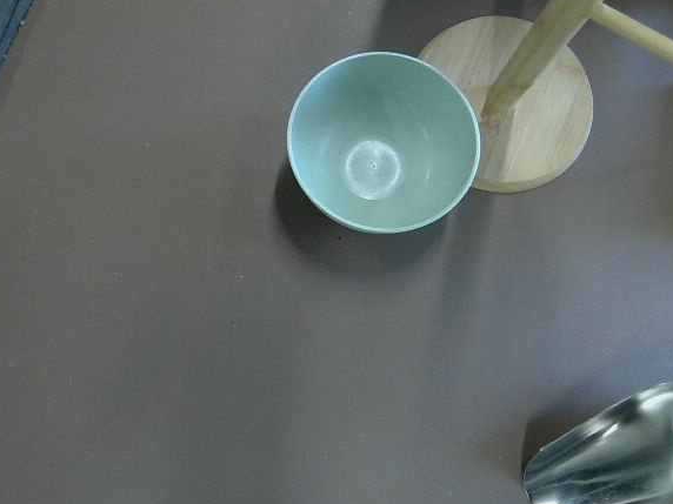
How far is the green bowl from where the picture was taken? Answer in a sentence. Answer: The green bowl is at a depth of 0.424 m.
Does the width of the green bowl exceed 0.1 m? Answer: yes
